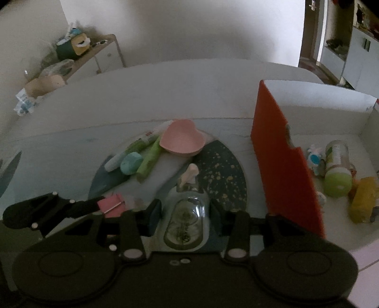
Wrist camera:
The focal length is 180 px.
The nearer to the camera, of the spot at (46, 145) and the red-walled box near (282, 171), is the red-walled box near (282, 171).
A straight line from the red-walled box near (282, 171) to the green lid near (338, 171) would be 10.3cm long.
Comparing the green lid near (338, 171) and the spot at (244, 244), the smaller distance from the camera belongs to the spot at (244, 244).
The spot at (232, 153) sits 24.3cm from the camera.
